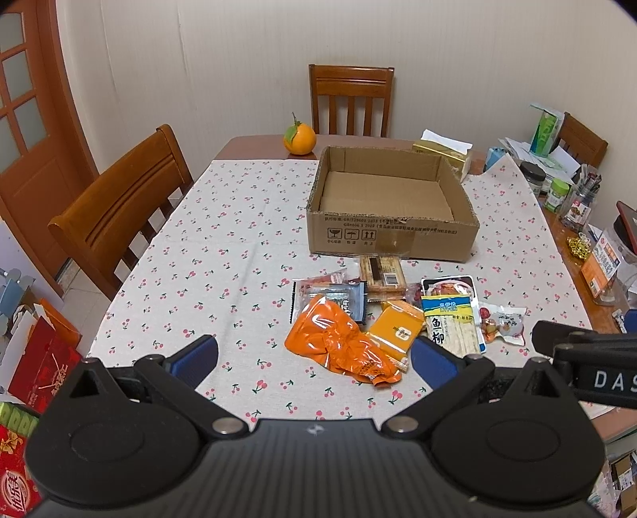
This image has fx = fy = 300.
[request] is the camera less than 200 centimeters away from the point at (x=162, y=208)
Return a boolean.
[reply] True
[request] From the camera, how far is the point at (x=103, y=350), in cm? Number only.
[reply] 33.3
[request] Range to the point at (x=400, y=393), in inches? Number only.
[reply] 11.8
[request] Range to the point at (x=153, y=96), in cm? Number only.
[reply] 129.5
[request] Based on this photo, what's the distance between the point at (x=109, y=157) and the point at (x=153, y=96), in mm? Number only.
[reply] 627
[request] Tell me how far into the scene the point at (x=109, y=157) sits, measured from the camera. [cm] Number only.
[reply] 159.5
